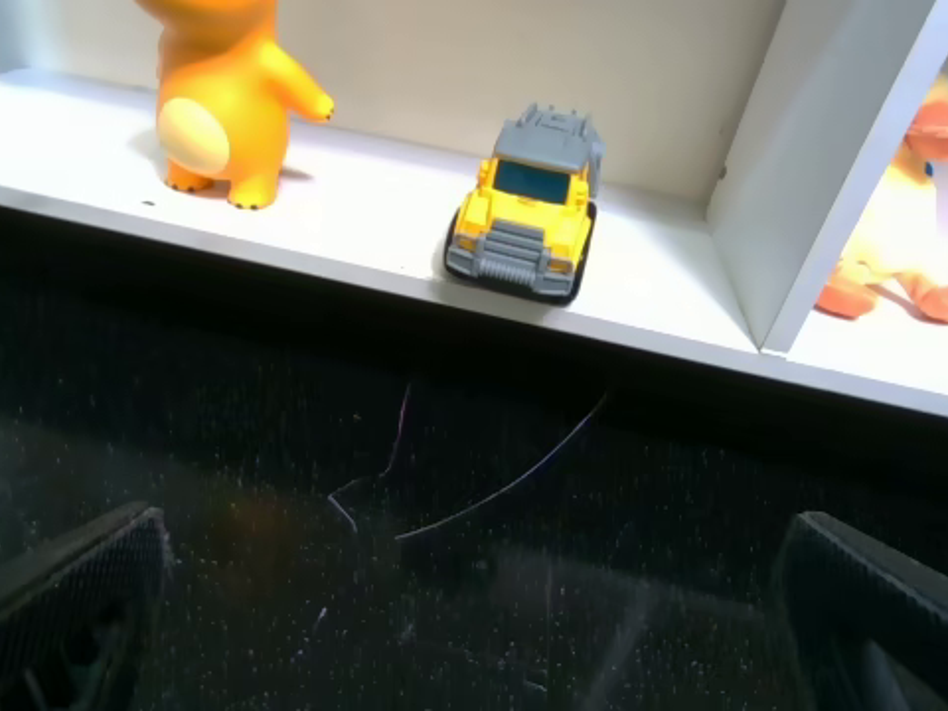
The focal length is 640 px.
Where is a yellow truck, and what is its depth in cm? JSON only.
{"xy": [520, 234], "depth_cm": 26.1}
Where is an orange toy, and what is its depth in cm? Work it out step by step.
Position in the image: (232, 79)
Edge pixels: (158, 111), (316, 85)
Span in pixels = √((316 − 158)² + (111 − 85)²) = 160 px
Real span ≈ 7.8 cm
Depth = focal length × real span / span in pixels = 640 × 7.8 / 160 = 31.2 cm
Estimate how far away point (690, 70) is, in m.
0.397
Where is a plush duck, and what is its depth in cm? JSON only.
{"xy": [889, 253], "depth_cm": 33.1}
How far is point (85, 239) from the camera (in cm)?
48.1
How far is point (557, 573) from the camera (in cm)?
29.2
